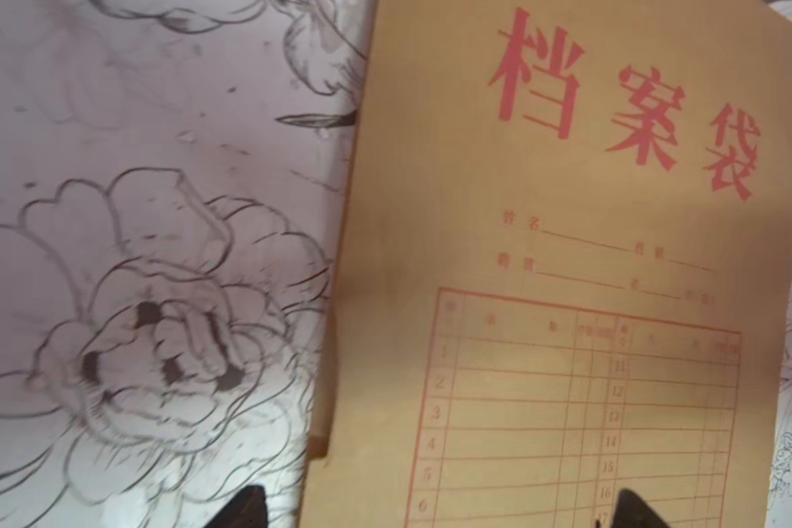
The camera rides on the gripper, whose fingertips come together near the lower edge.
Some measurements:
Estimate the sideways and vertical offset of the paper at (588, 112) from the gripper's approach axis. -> right by 6.1 centimetres, up by 5.5 centimetres
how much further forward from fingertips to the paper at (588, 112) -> about 12.9 centimetres
